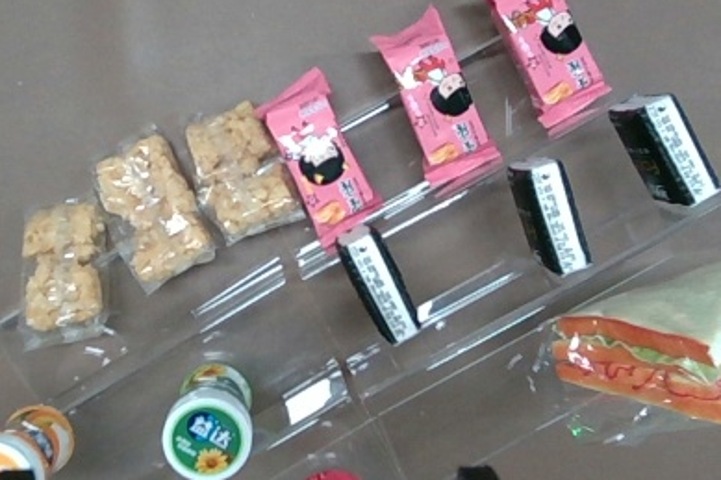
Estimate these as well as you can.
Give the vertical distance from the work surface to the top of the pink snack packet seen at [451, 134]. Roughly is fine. 0.07 m
